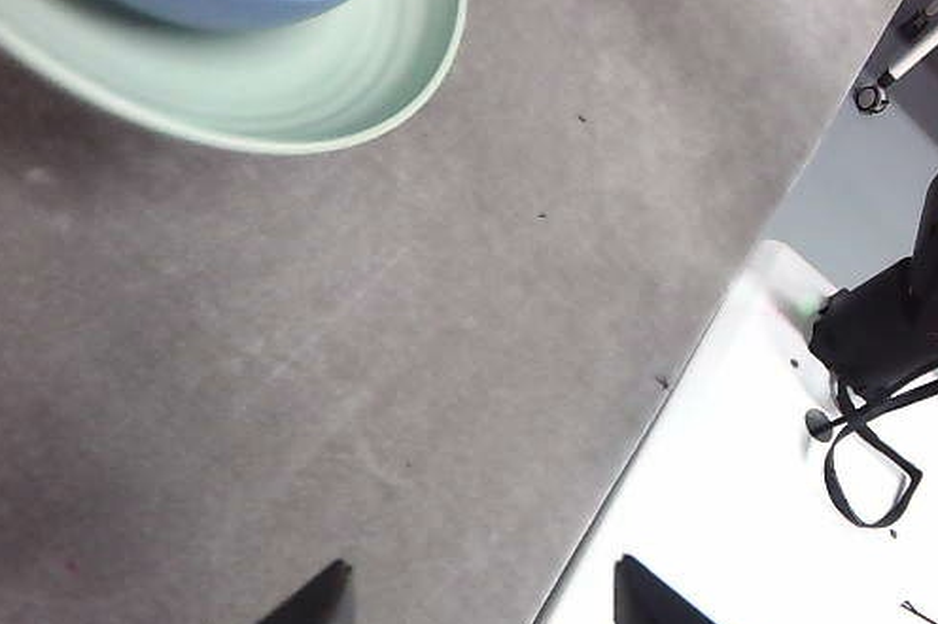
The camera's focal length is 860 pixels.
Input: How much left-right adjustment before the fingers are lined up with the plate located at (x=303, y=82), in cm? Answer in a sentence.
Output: The lateral offset of the plate located at (x=303, y=82) from the gripper fingertips is 7.0 cm to the left.
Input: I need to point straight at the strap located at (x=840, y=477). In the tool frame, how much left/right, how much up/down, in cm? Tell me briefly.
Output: Go 19.2 cm to the right and 14.5 cm down.
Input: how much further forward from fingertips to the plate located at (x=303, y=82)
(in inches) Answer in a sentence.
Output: The axial distance from the jaws to the plate located at (x=303, y=82) is 9.4 in.
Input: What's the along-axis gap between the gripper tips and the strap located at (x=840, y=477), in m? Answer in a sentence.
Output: In the pointing direction, the distance still to close between the jaws and the strap located at (x=840, y=477) is 0.316 m.
